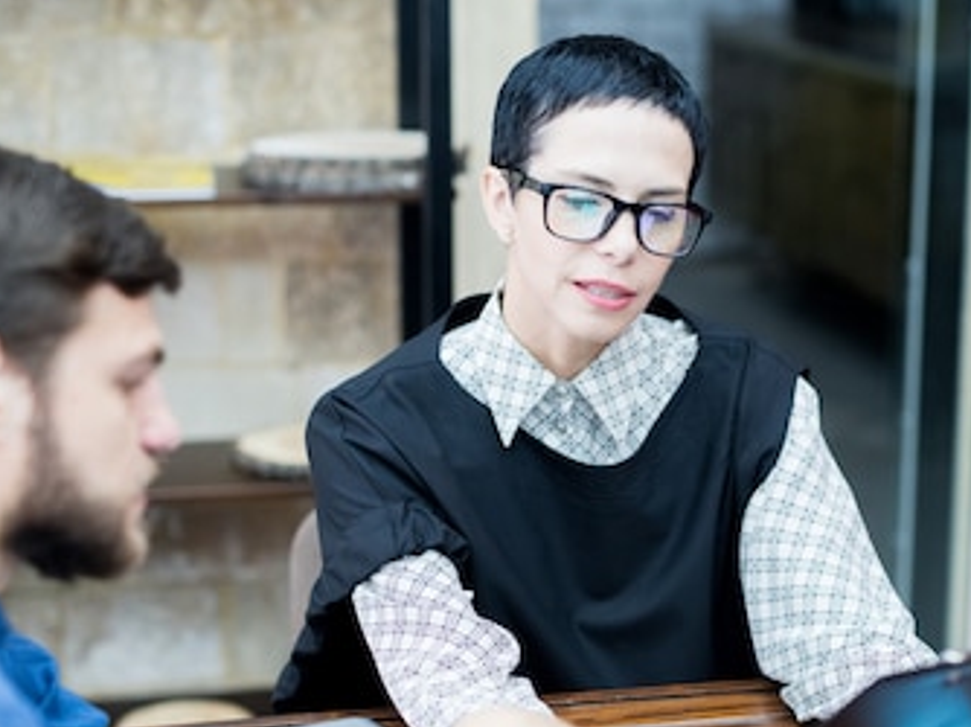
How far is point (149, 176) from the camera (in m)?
3.180
